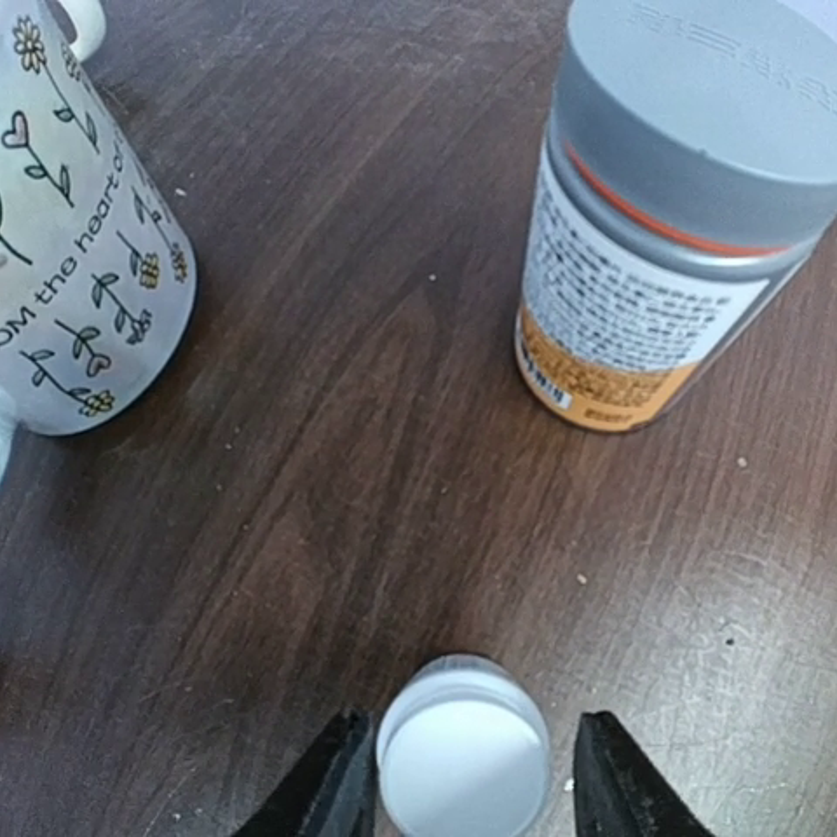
1. Would pushing the flowered mug to the left, as seen from the camera, move it toward the grey-capped orange bottle seen at <680, 229>?
no
2. With y pointing up, when moving the mouse from the flowered mug to the small white round cap seen at <466, 761>, is the vertical offset negative or positive?
negative
3. From the camera's view, which side of the flowered mug, left or right, is nearer to the gripper?
right
4. If the aim is to nudge the grey-capped orange bottle seen at <680, 229> so it ends up nearer the small white round cap seen at <466, 761>, should the gripper contact the grey-capped orange bottle seen at <680, 229> on its right or left side from the camera's perspective?
right
